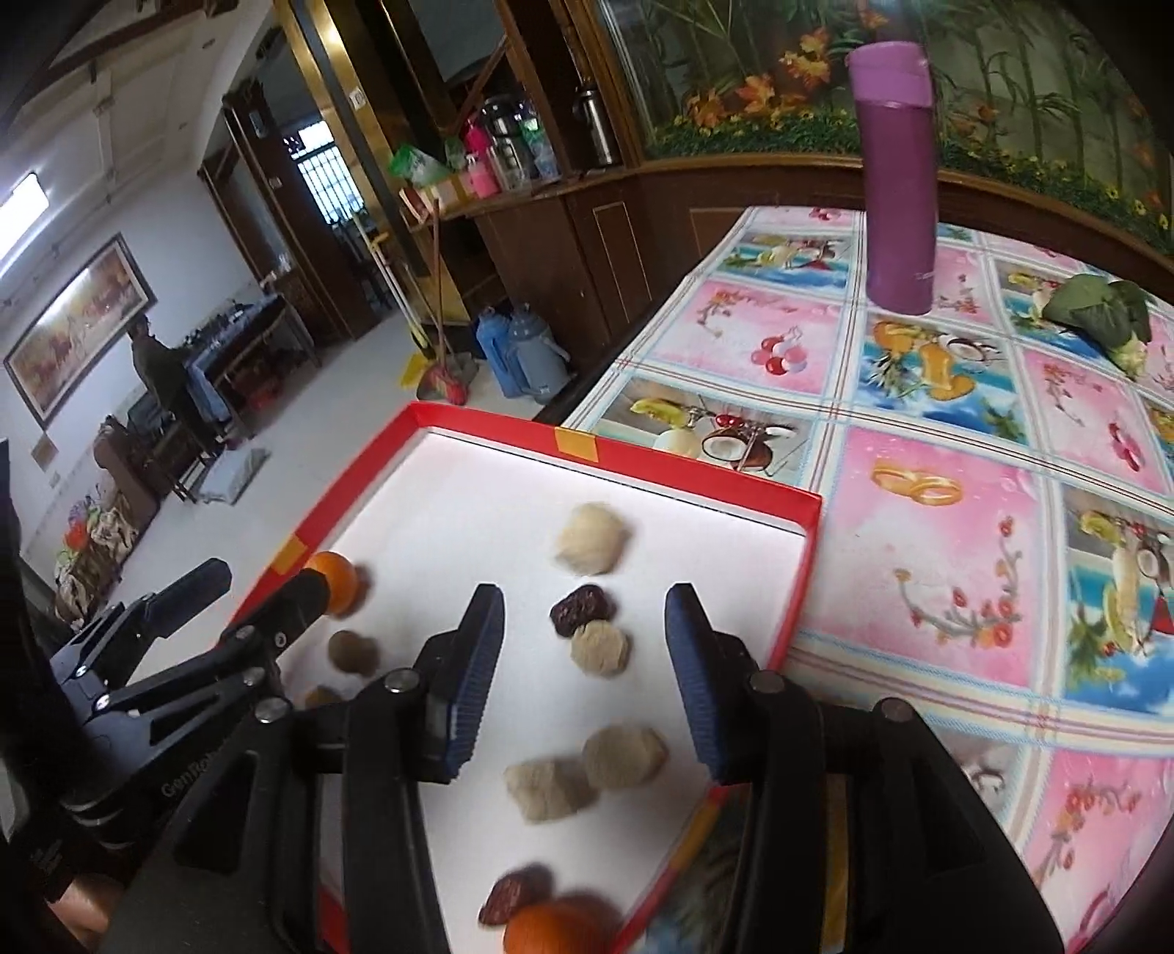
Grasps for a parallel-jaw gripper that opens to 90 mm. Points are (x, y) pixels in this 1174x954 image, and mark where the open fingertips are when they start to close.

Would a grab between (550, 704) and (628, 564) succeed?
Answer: Yes

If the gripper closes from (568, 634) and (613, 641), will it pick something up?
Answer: No

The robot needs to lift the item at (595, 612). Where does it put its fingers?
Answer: [[541, 661], [643, 615]]

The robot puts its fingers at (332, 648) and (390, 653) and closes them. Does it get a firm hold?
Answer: Yes

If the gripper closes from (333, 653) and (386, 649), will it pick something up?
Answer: Yes

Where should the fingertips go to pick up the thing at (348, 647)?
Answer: [[338, 693], [377, 623]]

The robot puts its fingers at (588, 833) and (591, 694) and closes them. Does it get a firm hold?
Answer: No

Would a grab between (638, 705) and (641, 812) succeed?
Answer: Yes

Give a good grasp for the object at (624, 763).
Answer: [[569, 725], [685, 789]]

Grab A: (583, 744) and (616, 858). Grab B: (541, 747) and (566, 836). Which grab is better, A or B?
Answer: B

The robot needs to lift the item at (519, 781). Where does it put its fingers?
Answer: [[544, 727], [550, 859]]

